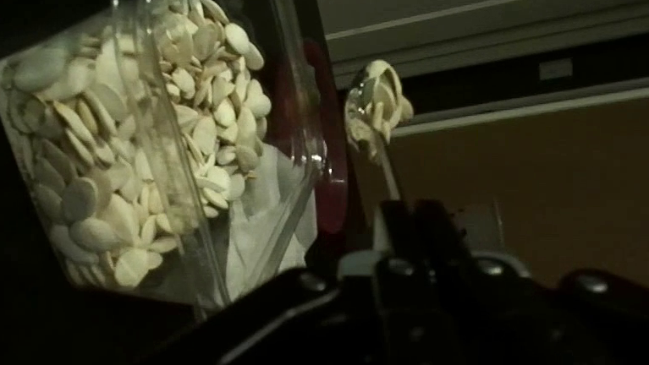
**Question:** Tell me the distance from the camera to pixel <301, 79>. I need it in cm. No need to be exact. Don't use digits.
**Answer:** Fifty-nine centimetres

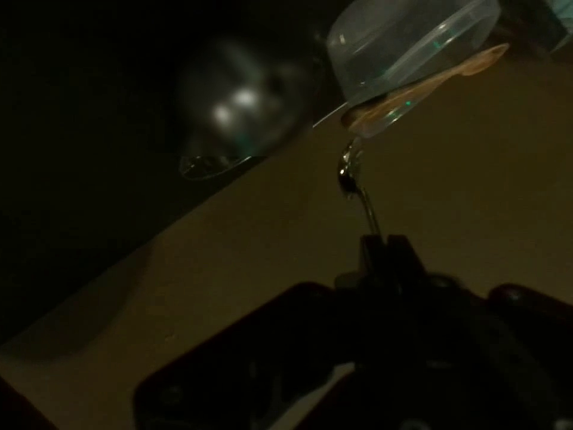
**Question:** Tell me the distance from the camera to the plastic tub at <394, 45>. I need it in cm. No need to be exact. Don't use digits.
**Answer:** Thirty-five centimetres

